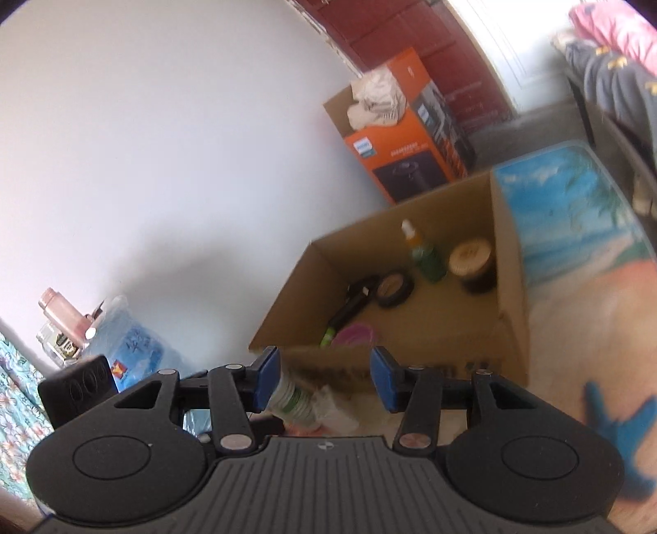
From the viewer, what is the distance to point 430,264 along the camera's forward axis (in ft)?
1.287

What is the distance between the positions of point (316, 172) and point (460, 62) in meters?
1.209

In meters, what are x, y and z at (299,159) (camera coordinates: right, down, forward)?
(-0.129, -0.563, 1.346)

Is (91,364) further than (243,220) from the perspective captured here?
No

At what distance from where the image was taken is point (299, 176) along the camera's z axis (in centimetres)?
133.2

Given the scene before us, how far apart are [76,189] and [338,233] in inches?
34.77

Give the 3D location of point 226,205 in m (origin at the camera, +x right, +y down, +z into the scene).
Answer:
(-0.375, -0.282, 1.083)

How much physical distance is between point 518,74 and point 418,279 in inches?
72.01

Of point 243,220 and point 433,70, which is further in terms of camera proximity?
point 433,70

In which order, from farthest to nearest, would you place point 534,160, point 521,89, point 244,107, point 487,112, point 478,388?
point 487,112
point 521,89
point 244,107
point 534,160
point 478,388

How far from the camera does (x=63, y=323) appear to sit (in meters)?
0.511

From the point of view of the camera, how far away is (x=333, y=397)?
1.071ft

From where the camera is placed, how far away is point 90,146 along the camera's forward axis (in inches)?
28.98

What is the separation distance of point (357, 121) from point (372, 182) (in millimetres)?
410

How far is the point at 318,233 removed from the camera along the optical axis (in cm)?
136.7

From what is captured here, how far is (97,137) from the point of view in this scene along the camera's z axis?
754 millimetres

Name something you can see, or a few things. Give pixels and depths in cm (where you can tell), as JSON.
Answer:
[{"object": "pink lid", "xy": [356, 334]}, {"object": "table", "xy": [575, 214], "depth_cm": 30.7}]

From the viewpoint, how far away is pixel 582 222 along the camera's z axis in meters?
0.292
